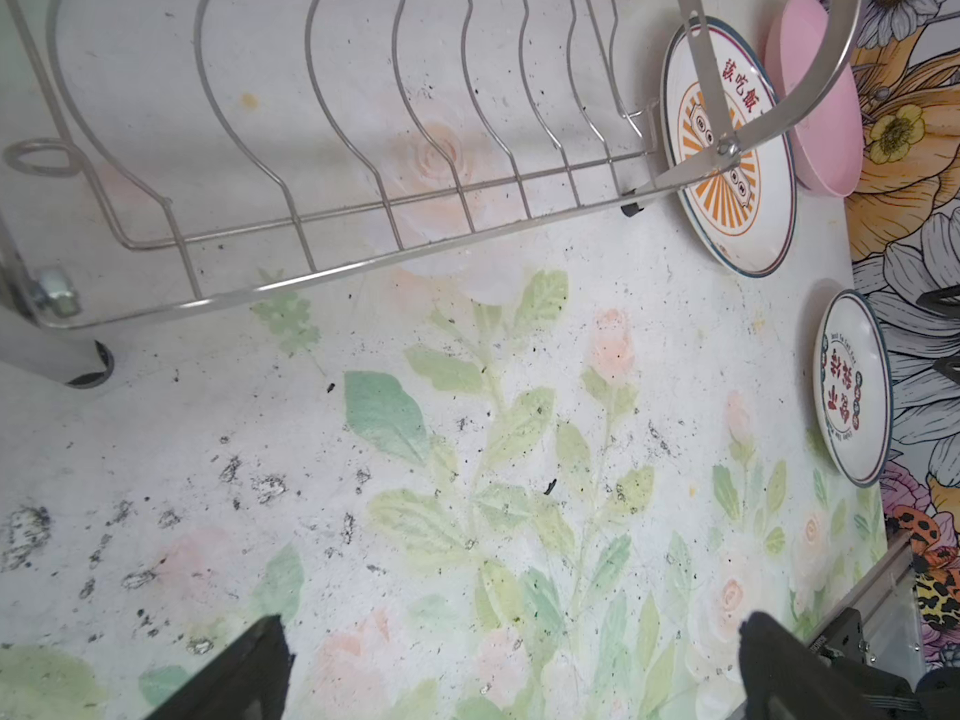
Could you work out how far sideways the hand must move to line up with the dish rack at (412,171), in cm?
The sideways correction needed to align the end effector with the dish rack at (412,171) is 5.0 centimetres left.
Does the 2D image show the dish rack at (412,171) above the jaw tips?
Yes.
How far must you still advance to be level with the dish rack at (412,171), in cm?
The fingertips would come level with the dish rack at (412,171) after a forward move of 19.1 centimetres.
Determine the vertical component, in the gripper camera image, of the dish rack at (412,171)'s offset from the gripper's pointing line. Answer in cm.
The up/down offset of the dish rack at (412,171) from the tool axis, in the gripper frame, is 7.1 centimetres up.
